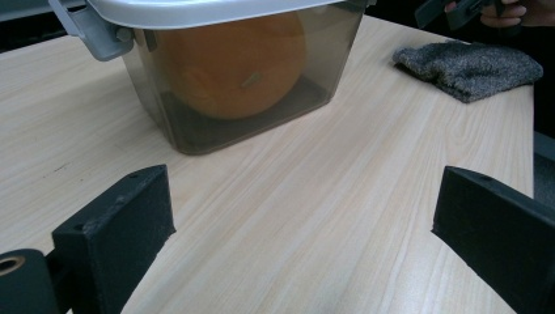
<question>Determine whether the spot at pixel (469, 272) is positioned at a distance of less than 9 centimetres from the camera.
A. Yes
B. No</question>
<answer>B.</answer>
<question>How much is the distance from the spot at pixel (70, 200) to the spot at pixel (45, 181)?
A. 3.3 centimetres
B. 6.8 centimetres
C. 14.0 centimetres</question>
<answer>A.</answer>
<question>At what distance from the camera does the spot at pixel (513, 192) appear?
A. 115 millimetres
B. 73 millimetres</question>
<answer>B.</answer>
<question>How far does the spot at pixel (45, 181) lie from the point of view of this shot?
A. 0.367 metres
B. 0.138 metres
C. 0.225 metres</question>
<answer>C.</answer>
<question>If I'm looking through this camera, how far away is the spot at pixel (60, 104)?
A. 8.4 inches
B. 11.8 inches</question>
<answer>B.</answer>
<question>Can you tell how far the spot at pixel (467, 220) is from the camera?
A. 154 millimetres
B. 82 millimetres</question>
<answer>B.</answer>
